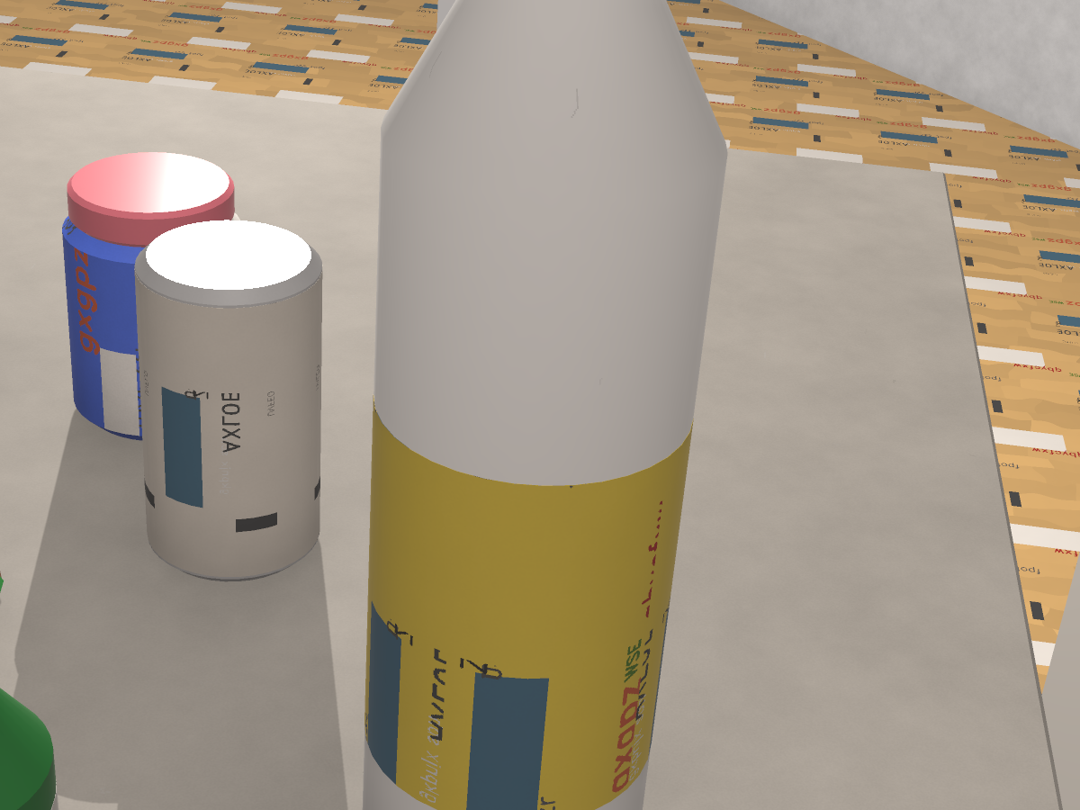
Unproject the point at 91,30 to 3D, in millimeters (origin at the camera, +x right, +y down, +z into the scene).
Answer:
(-1009, -843, 4014)

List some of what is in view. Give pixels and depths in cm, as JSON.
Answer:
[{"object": "can", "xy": [230, 397], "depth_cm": 62.6}]

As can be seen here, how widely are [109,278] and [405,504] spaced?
0.283 metres

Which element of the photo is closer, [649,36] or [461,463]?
[649,36]

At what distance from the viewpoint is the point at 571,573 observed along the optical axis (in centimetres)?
46.9

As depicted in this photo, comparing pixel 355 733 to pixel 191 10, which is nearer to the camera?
pixel 355 733

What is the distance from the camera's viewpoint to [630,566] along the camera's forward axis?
0.478 metres

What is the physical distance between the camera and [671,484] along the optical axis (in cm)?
47.9

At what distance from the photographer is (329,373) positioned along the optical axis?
0.814 metres

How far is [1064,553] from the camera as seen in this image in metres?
2.427

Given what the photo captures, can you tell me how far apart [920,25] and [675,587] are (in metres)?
3.584

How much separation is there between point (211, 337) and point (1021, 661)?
31.8 centimetres

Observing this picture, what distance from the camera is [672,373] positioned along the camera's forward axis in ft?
1.495

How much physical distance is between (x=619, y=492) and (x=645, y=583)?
0.037 m

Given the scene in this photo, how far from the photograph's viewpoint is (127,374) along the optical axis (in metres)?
0.731

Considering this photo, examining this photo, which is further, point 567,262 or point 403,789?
point 403,789

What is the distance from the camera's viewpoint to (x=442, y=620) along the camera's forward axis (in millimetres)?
481

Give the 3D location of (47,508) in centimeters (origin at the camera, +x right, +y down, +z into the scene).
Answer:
(-19.4, 4.1, 70.4)
